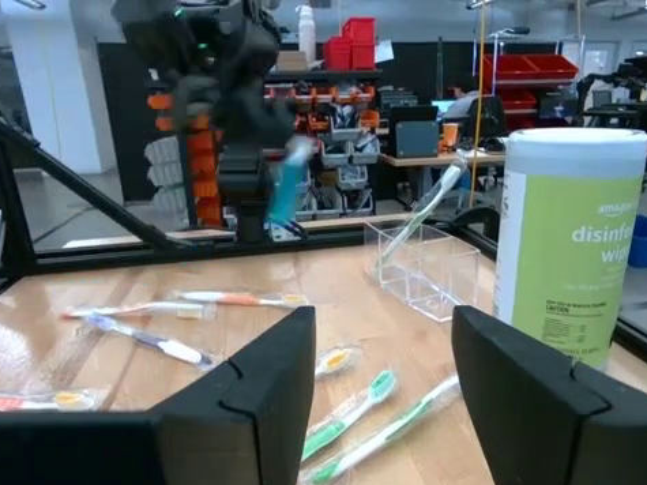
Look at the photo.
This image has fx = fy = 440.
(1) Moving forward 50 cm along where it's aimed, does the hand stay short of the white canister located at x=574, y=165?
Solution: Nope
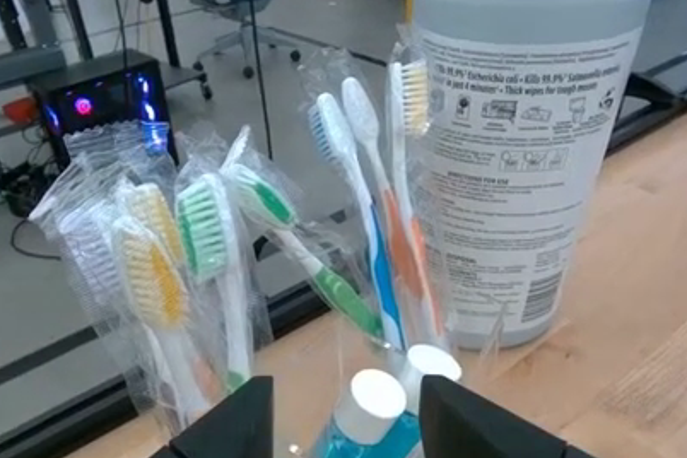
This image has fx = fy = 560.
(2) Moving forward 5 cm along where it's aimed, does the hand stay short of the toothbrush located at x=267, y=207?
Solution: Yep
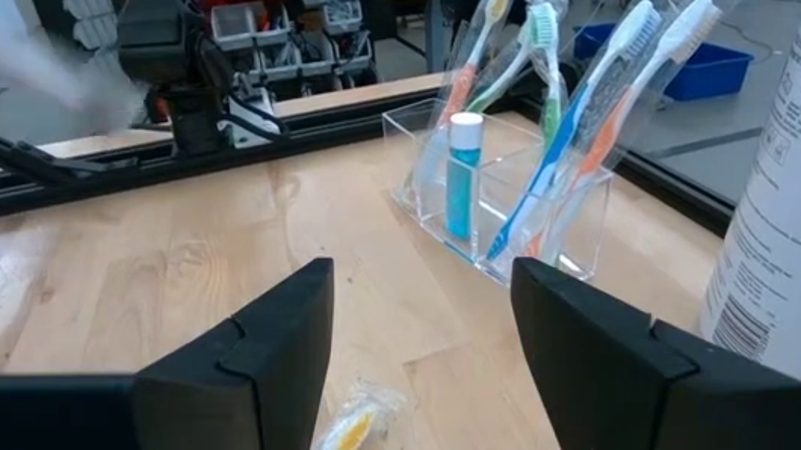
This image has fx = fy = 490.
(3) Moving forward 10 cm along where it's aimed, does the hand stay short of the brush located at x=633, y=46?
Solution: Yep
